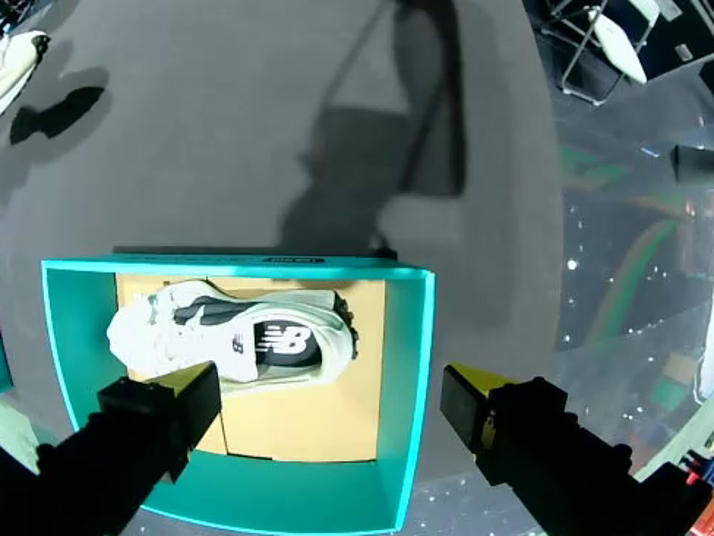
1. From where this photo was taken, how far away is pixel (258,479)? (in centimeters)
32.0 cm.
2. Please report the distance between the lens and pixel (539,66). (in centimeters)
37.1 cm.
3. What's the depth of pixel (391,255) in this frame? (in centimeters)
36.7 cm.
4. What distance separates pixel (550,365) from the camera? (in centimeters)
41.7 cm.
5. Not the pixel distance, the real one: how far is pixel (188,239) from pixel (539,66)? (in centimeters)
59.8 cm.
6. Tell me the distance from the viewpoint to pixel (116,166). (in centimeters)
31.3 cm.
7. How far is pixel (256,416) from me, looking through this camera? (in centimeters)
35.7 cm.
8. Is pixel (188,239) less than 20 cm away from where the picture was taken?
No.
